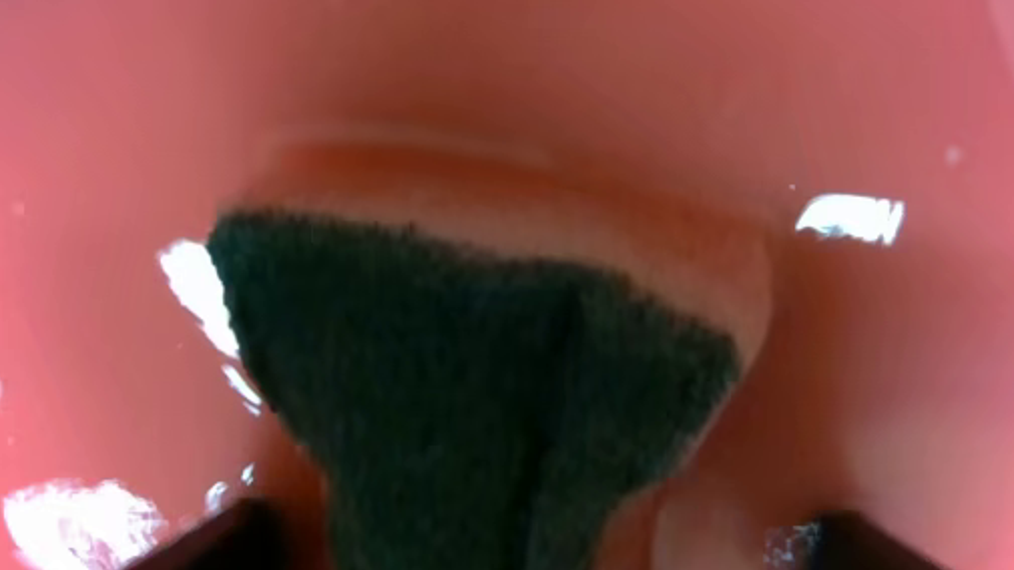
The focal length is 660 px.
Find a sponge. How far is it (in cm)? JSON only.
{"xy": [500, 320], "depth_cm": 6.5}
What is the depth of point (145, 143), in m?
0.073
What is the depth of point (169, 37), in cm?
6.9
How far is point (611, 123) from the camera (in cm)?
7.1
